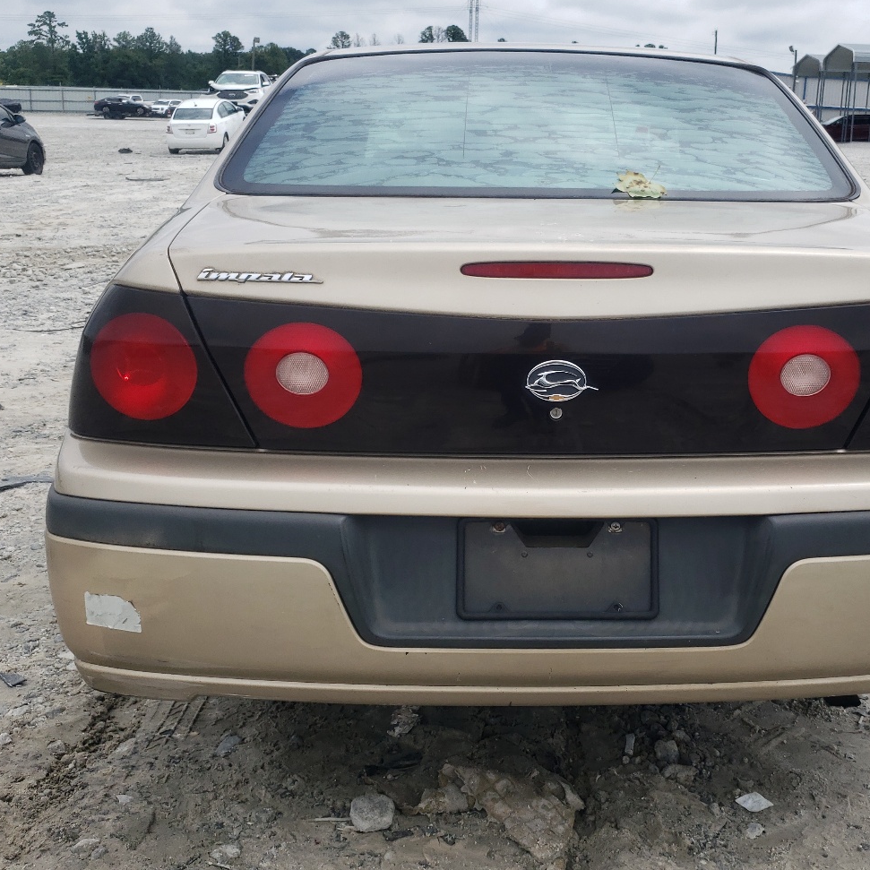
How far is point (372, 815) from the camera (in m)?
1.794
